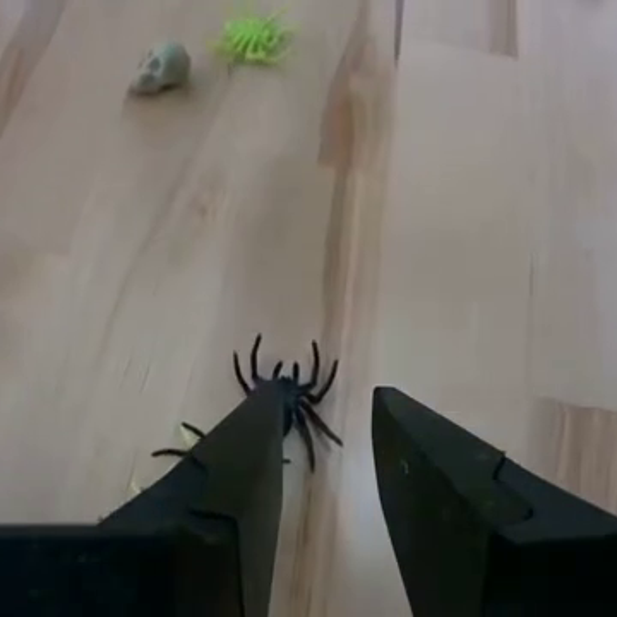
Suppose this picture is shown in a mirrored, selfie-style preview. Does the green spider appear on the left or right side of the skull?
Left
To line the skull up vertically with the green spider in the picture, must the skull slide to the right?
Yes
